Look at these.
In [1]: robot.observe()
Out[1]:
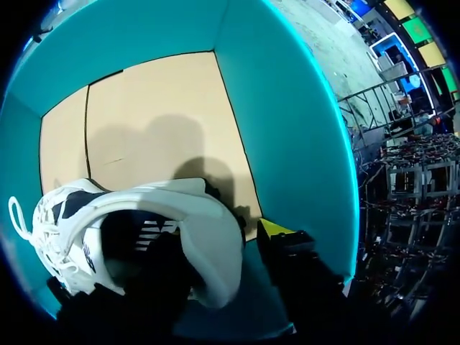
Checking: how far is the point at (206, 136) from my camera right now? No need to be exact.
Approximately 18cm
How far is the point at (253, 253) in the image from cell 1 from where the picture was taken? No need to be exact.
Approximately 15cm
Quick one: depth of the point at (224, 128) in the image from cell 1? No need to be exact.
Approximately 19cm
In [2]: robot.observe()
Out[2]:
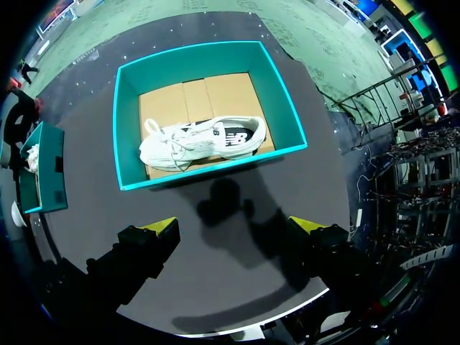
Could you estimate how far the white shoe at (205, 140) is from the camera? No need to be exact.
Approximately 28cm
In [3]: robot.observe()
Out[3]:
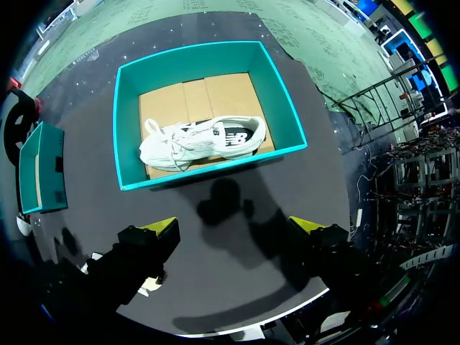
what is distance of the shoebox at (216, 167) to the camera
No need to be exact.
Approximately 25cm
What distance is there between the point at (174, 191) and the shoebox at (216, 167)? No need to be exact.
Approximately 18cm
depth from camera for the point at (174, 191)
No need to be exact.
Approximately 36cm
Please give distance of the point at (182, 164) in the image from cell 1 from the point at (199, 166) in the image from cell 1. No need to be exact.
Approximately 2cm
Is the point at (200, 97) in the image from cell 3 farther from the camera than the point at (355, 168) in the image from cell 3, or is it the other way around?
The point at (355, 168) in the image from cell 3
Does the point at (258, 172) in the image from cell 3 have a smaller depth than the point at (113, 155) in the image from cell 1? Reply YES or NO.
NO
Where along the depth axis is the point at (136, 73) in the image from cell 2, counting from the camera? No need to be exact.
Approximately 28cm
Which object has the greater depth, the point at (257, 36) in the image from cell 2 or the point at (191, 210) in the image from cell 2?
The point at (257, 36) in the image from cell 2
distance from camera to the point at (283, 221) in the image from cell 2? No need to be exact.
Approximately 40cm
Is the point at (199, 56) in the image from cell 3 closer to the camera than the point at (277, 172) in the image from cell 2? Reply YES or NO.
YES
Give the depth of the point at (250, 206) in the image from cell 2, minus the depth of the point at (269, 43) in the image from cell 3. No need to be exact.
-105cm
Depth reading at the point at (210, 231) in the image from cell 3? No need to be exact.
Approximately 36cm
